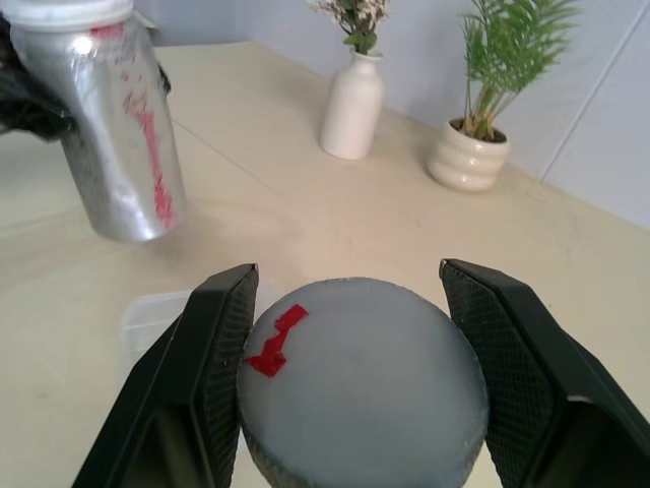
[request] In this picture, how far from the camera is the spot at pixel (96, 159)? (Unit: millimetres)
[reply] 190 millimeters
[request] In this picture, how far from the camera is the spot at pixel (278, 446)? (Unit: millimetres)
[reply] 66 millimeters
[request] In this picture, how far from the camera is the spot at pixel (178, 188)? (Unit: millimetres)
[reply] 227 millimeters
[request] In this picture, how far from the camera is the spot at pixel (96, 69)? (Unit: millimetres)
[reply] 169 millimeters
[request] In this picture, how far from the camera is the spot at pixel (305, 134)? (Unit: millimetres)
[reply] 598 millimeters
[request] In this picture, how far from the camera is the spot at pixel (355, 306)? (Unit: millimetres)
[reply] 85 millimeters
[request] How far is the spot at pixel (348, 257) from the spot at pixel (305, 134)? (Unit: millimetres)
[reply] 272 millimeters
[request] Guess how far the spot at pixel (348, 257) is from the lens. (Unit: millimetres)
[reply] 395 millimeters
